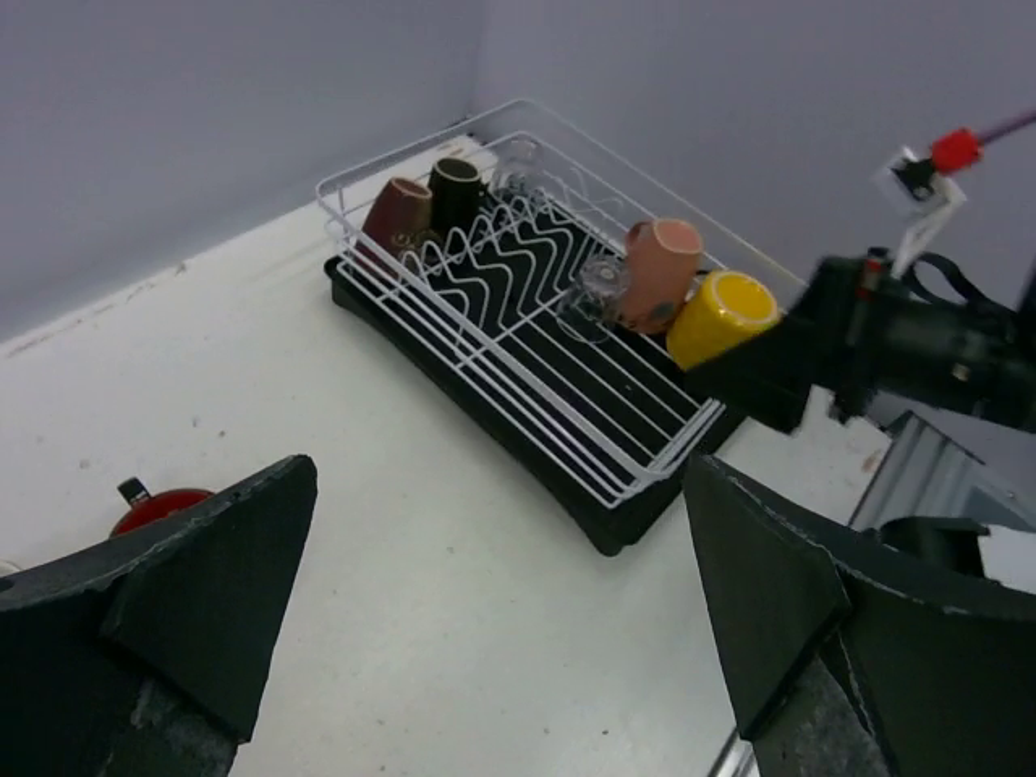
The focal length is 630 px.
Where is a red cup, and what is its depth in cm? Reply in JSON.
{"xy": [146, 502], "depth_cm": 43.7}
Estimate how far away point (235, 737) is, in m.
0.108
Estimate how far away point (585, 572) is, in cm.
56.3
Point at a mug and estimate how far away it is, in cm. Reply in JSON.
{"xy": [664, 246], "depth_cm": 60.0}
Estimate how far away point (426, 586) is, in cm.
52.6
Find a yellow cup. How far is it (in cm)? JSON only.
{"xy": [732, 308], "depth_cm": 59.9}
